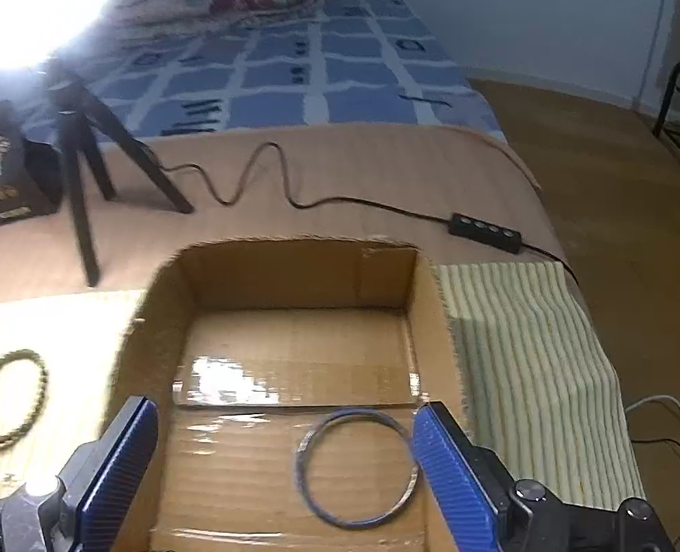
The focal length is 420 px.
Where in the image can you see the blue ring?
(360, 470)

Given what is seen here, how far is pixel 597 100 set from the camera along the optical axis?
4.910ft

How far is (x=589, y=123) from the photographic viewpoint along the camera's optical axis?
1.313m

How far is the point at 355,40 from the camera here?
825mm

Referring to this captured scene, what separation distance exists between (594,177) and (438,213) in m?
0.987

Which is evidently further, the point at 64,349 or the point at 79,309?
the point at 79,309

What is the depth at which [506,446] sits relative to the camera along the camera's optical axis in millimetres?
235

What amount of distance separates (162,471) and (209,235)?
220mm

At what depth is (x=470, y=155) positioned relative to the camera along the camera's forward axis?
46.4 cm

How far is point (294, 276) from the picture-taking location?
0.921 ft

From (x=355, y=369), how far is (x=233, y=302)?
0.326ft

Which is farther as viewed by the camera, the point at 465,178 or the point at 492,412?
the point at 465,178

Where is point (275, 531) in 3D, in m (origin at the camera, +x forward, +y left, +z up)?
(0.198, 0.032, -0.141)

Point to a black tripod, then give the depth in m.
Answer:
[73,171], 0.289 m

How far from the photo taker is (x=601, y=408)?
0.251 meters

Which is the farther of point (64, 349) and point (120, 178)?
point (120, 178)

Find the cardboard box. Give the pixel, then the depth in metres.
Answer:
[136, 355], 0.219 metres

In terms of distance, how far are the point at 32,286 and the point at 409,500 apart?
0.374 meters

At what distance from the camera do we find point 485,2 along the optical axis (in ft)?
4.119

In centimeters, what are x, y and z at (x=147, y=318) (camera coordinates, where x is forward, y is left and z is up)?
(23.4, 11.6, -2.5)
